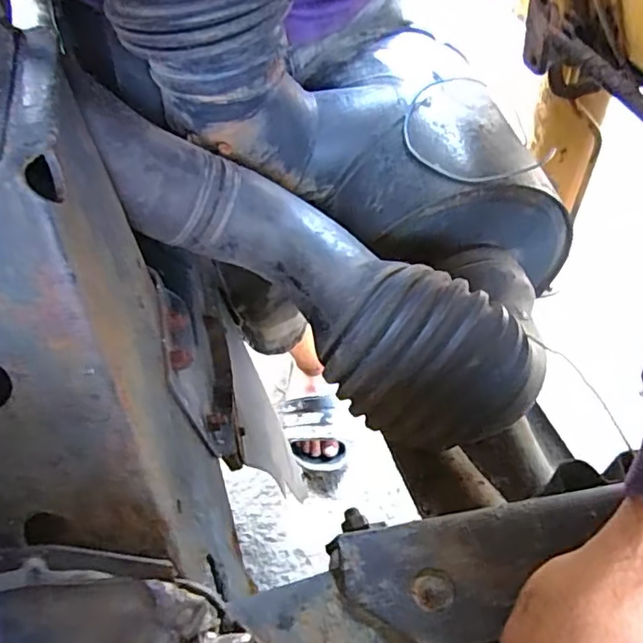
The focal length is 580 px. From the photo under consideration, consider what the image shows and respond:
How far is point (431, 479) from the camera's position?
0.591 m

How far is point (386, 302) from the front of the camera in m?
0.403

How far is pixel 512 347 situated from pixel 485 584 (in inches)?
6.01

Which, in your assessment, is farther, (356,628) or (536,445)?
(536,445)

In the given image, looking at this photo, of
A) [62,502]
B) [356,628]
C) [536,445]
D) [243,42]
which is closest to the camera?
[62,502]

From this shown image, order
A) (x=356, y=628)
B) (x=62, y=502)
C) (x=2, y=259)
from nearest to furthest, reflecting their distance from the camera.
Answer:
(x=2, y=259), (x=62, y=502), (x=356, y=628)

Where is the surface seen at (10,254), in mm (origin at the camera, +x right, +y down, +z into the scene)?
(-131, -28, 244)

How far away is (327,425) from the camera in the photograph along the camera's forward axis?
1013 mm

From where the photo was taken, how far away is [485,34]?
622mm

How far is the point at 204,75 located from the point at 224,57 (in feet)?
0.066

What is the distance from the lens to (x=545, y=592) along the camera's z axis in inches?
9.23

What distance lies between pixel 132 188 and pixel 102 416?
0.181 metres

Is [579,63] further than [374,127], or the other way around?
[374,127]

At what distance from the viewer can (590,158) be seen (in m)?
0.643

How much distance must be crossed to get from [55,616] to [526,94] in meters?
0.655

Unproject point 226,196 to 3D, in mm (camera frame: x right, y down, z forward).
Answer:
(-69, -92, 419)

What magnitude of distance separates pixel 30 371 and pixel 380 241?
11.90 inches

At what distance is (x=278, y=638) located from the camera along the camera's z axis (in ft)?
1.021

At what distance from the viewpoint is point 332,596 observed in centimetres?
32.4

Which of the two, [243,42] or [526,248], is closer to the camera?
[243,42]

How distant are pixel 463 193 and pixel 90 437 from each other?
1.116 ft

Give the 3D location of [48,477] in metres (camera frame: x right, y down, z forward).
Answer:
(-0.129, 0.074, 0.278)

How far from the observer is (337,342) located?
41.4 centimetres
